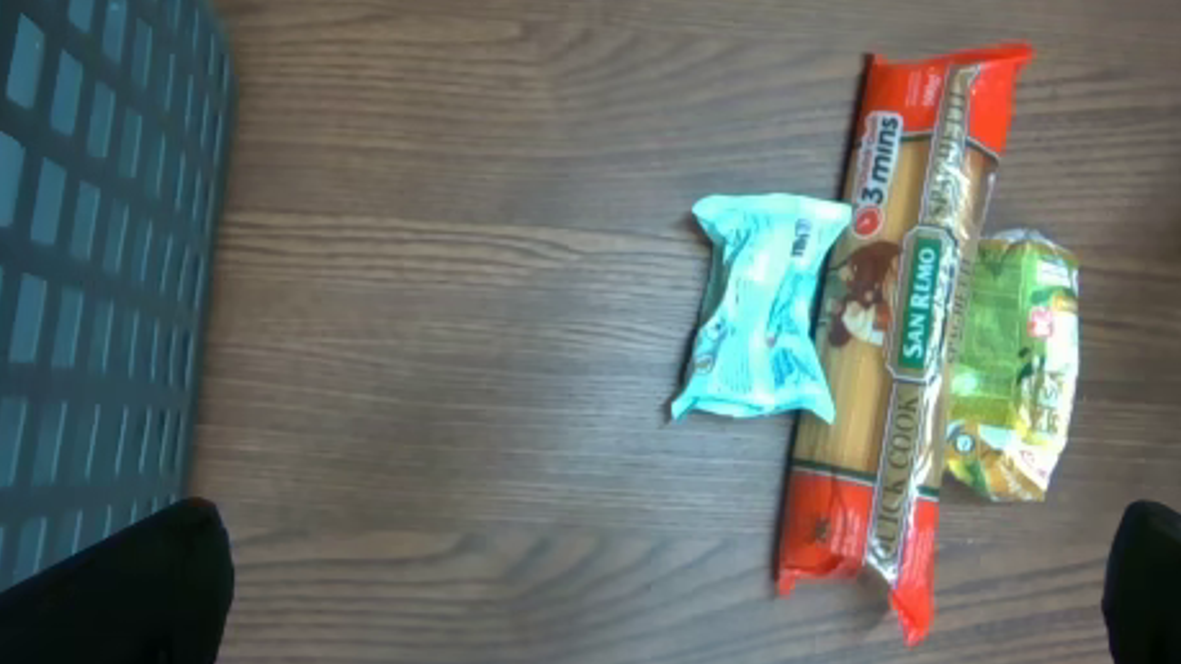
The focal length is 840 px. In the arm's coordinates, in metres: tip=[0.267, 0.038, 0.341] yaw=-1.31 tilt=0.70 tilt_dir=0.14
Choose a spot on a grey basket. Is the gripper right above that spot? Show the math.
Grey basket: pixel (29, 81)
Where the gripper would land: (582, 477)
Gap right in the image ≈ -0.178 m
Gap up in the image ≈ 0.120 m
Image right, in the arm's axes = (cos(yaw), sin(yaw)) = (cos(-1.31), sin(-1.31)) = (0.258, -0.966)
Image up, in the arm's axes = (-sin(yaw), cos(yaw)) = (0.966, 0.258)
Move = gap right × image right + gap up × image up = -0.178 × (0.258, -0.966) + 0.120 × (0.966, 0.258) = (0.070, 0.203) m
Goal = tip + move = (0.267, 0.038) + (0.070, 0.203) = (0.337, 0.241) m
Length of the move = √(0.070² + 0.203²) = 0.215 m
Lined up (within 0.02 m)? 0.215 ≥ 0.02, so no
